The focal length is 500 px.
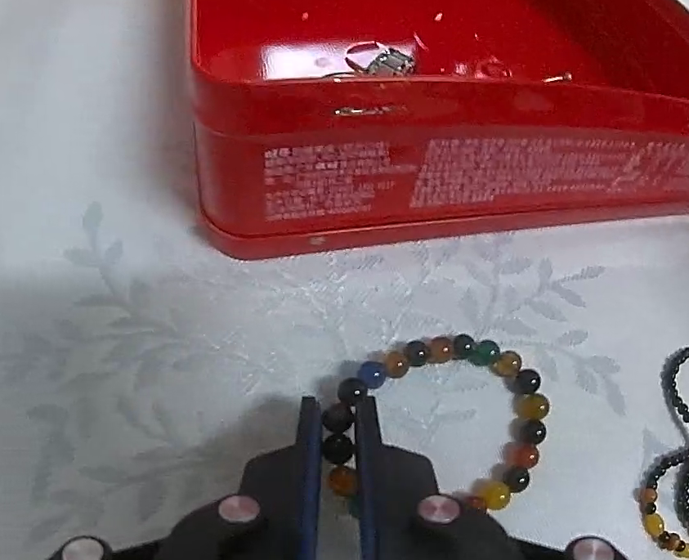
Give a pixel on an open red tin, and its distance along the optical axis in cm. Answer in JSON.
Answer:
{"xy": [441, 214], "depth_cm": 16.1}

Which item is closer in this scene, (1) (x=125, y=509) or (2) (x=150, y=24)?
(1) (x=125, y=509)

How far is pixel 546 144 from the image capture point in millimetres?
140

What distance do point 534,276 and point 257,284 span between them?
96mm

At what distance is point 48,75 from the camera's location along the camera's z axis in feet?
0.643

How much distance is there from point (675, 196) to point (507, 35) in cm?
14.2

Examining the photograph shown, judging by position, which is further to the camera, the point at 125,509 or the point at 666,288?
the point at 666,288

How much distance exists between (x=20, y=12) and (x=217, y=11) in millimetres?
130

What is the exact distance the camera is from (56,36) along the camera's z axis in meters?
0.214

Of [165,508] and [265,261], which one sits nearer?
[165,508]

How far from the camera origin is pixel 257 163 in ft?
0.403

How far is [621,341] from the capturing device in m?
0.161

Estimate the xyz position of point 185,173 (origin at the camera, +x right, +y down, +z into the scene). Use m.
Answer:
(-0.057, -0.039, 0.173)

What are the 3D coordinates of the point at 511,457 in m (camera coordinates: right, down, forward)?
(0.049, 0.051, 0.135)

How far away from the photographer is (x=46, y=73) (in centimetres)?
19.6

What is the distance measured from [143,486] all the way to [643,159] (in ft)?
0.640

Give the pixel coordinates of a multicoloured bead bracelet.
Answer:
(498, 402)

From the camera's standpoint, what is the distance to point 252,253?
6.09 inches

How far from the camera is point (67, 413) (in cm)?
12.4
